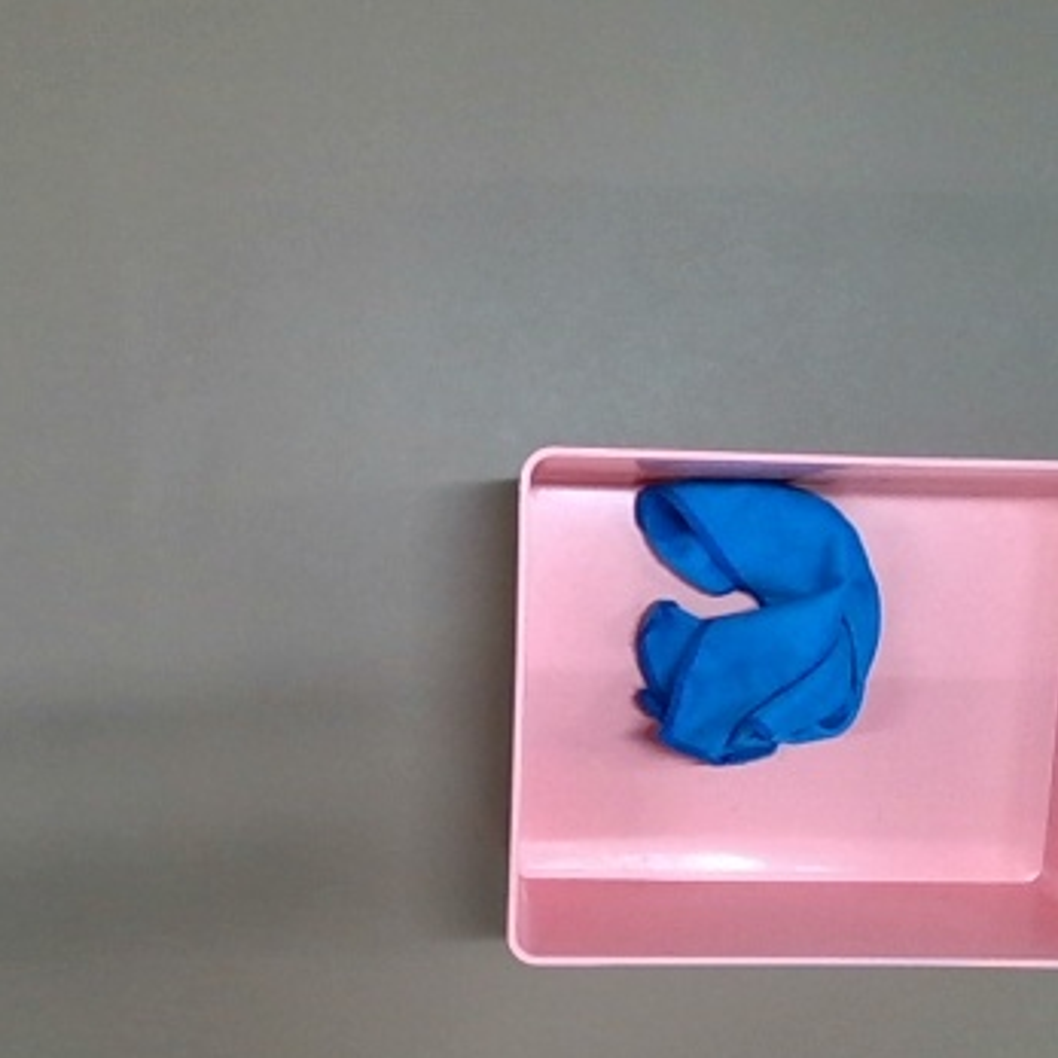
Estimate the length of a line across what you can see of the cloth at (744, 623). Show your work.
True size ≈ 12.3 cm
Edges: (641, 623), (879, 623)
Apparent size = 879 - 641 = 238 px
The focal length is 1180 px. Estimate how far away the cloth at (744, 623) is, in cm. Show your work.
Depth = focal length · true size / apparent size = 1180 · 12.3 / 238 = 61.0 cm
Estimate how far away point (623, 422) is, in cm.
63.0
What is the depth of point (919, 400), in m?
0.630
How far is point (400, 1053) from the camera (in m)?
0.681
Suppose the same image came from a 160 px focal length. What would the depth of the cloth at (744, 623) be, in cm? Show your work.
Depth = focal length · true size / apparent size = 160 · 12.3 / 238 = 8.3 cm
